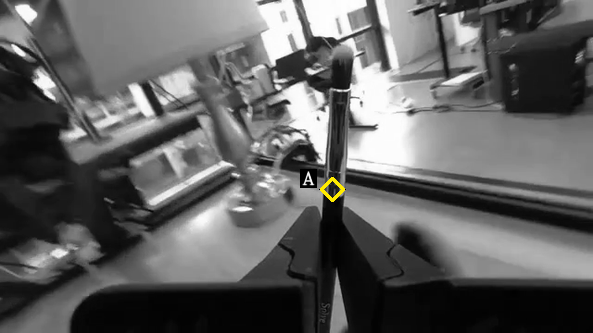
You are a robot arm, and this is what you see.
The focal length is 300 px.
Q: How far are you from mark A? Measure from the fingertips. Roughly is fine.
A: 23 mm, roughly.
